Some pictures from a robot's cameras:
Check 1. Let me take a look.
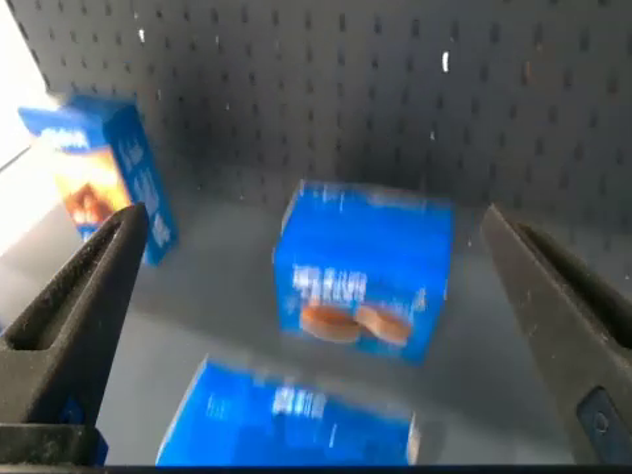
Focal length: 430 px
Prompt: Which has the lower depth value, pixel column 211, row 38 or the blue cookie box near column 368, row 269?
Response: blue cookie box near column 368, row 269

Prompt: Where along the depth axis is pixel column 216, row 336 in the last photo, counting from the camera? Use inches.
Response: 13.5

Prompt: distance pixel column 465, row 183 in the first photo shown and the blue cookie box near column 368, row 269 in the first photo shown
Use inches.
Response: 5.7

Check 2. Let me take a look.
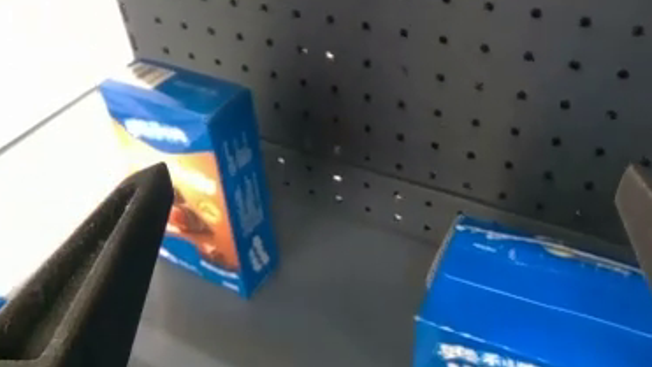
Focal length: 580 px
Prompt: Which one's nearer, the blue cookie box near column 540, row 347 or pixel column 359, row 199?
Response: blue cookie box near column 540, row 347

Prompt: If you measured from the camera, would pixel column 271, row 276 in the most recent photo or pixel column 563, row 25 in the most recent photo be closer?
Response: pixel column 563, row 25 in the most recent photo

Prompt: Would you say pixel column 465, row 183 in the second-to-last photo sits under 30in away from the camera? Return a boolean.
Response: true

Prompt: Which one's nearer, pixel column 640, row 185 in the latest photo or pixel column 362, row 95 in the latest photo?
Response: pixel column 640, row 185 in the latest photo

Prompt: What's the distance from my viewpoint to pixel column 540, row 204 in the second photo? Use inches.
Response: 14.7

